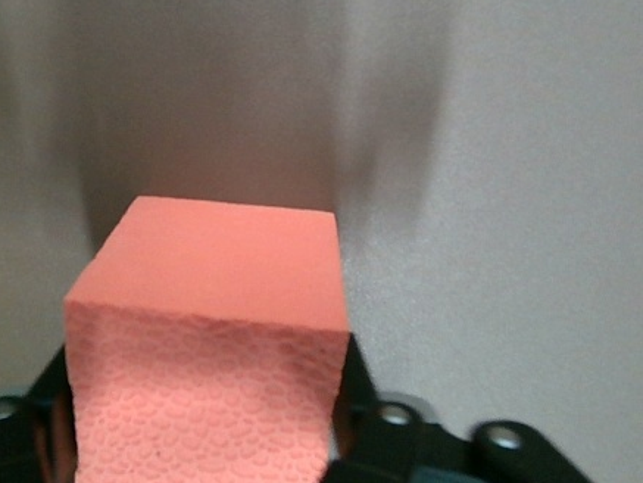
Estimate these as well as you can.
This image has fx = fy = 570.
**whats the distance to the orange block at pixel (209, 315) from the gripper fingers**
Approximately 6 centimeters.

